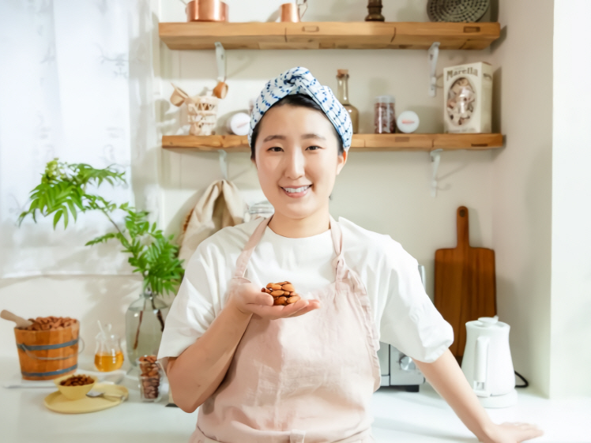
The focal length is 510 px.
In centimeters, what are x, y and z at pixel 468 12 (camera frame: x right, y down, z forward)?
(56, -68, 164)

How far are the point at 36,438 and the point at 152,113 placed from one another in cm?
104

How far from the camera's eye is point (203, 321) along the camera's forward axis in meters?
0.99

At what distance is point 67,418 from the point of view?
1287 mm

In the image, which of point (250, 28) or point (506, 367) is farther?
point (250, 28)

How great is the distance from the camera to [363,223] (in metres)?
1.79

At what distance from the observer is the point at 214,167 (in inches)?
69.5

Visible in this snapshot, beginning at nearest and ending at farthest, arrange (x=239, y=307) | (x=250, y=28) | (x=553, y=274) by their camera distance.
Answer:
1. (x=239, y=307)
2. (x=553, y=274)
3. (x=250, y=28)

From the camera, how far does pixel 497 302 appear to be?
67.2 inches

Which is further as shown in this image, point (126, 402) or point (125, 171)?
point (125, 171)

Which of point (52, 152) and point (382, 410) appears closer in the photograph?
point (382, 410)

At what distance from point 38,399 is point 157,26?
123cm

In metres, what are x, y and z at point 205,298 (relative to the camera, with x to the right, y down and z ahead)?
(-0.18, 0.15, 1.00)

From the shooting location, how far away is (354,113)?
1.66m

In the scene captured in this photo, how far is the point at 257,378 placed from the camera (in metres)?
0.96

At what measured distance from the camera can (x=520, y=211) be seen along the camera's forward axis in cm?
153

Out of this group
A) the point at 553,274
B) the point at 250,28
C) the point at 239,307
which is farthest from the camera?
the point at 250,28

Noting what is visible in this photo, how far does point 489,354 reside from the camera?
4.35ft

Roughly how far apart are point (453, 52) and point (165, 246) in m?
1.17

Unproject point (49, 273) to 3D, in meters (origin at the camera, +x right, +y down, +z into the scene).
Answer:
(-0.84, 0.18, 1.74)

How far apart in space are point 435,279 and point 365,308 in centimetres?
80

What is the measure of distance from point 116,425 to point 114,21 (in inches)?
49.4

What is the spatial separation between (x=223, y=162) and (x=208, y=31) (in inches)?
16.3
